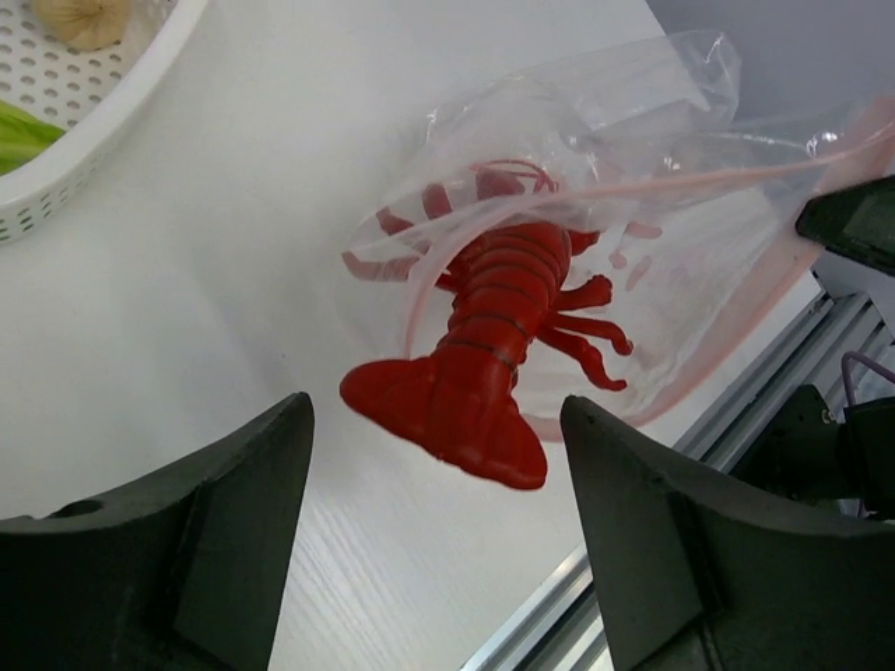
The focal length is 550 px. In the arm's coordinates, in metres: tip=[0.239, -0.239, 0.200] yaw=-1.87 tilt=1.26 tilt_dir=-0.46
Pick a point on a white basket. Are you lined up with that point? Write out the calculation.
White basket: pixel (58, 90)
Where the gripper would land if lowered straight down: (380, 438)
Error right in the picture ≈ -0.157 m
Error up in the picture ≈ 0.202 m
Picture right, in the arm's axes = (cos(yaw), sin(yaw)) = (cos(-1.87), sin(-1.87)) = (-0.295, -0.956)
Picture up, in the arm's axes = (-sin(yaw), cos(yaw)) = (0.956, -0.295)
Move = error right × picture right + error up × picture up = -0.157 × (-0.295, -0.956) + 0.202 × (0.956, -0.295) = (0.239, 0.091) m
Goal = tip + move = (0.239, -0.239) + (0.239, 0.091) = (0.478, -0.148) m
Length of the move = √(0.239² + 0.091²) = 0.256 m
Lined up (within 0.02 m)? 0.256 ≥ 0.02, so no
